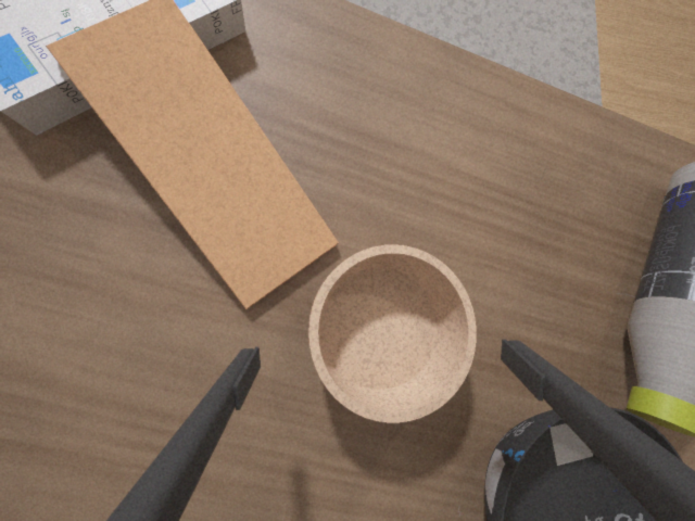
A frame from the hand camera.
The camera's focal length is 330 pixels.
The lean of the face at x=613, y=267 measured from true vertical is 90°.
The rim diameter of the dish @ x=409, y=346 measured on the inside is 72 mm.
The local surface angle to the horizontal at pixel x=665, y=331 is 72°.
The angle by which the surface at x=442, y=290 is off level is 82°.
